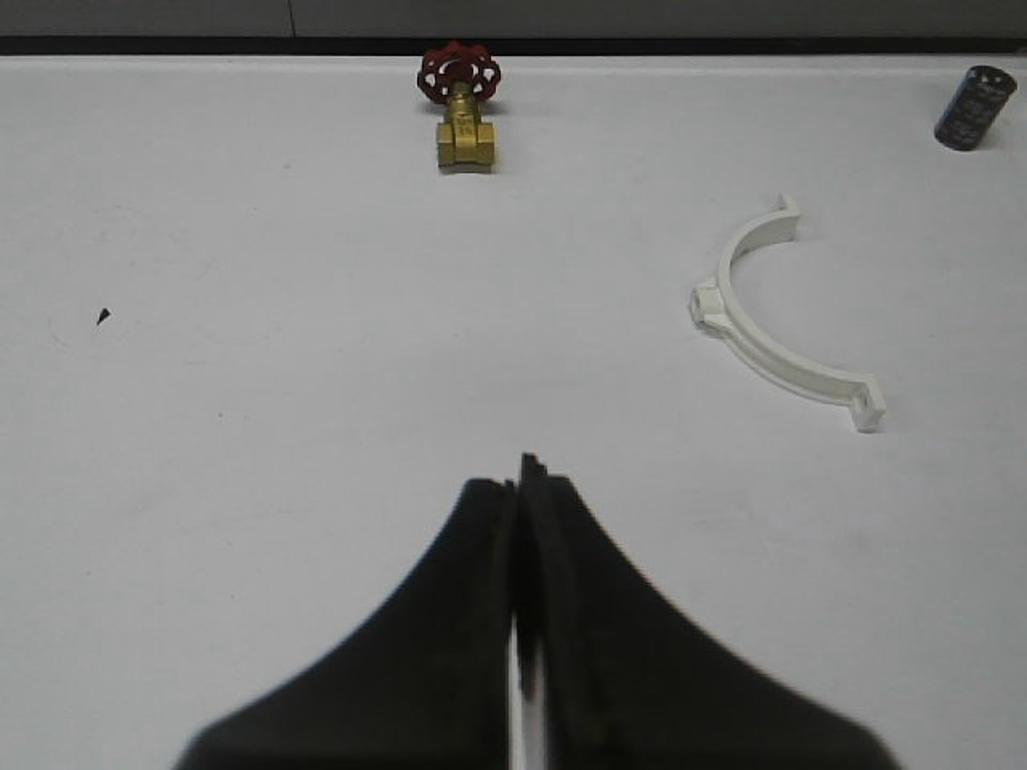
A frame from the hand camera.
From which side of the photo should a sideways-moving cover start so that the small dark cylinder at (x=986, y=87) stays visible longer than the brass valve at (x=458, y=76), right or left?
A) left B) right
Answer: A)
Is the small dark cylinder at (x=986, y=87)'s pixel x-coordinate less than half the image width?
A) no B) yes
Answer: A)
